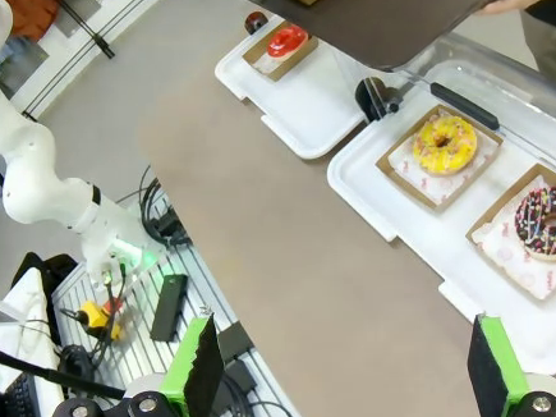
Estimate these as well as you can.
> What's the depth to point [28, 321], in m?
1.078m.
> Which is nearer to us in this shot, point [208, 32] or point [157, 276]?
Point [157, 276].
> I want to know how far point [91, 24] is from the camera. Report lengths in m.
3.726m.
